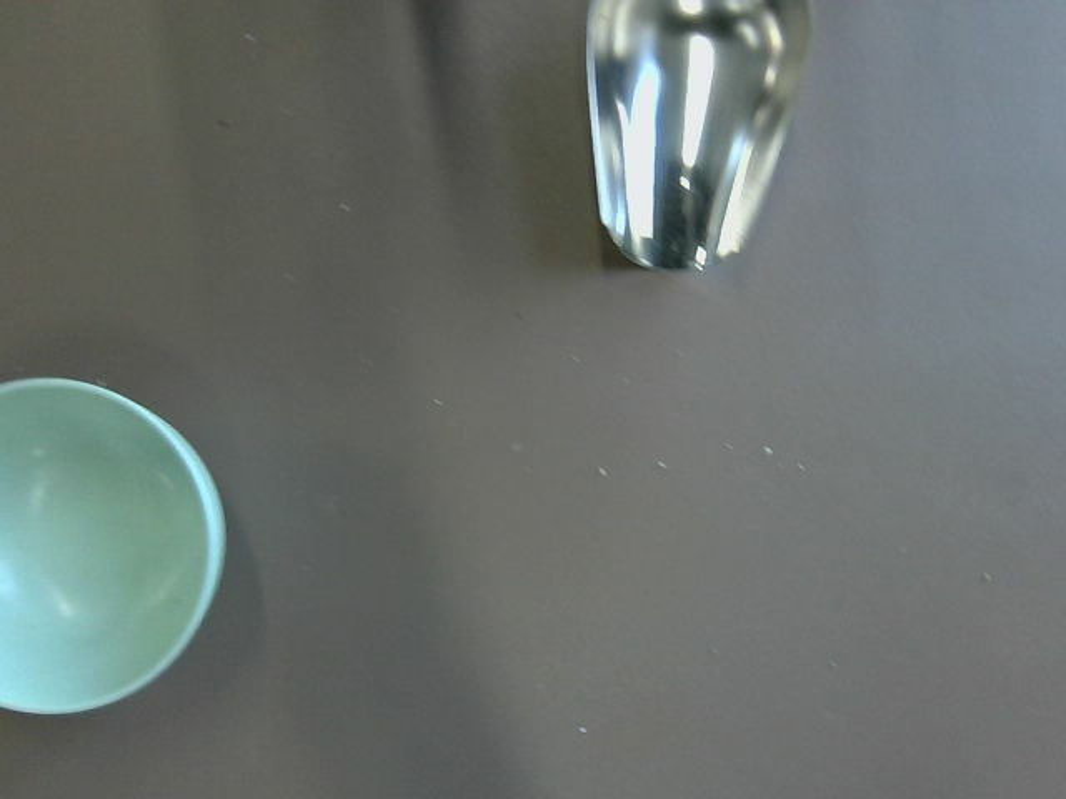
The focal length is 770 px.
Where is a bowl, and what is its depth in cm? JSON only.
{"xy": [112, 525], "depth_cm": 36.5}
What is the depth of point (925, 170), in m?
0.376
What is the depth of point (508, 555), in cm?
36.8
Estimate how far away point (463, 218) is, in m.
0.372
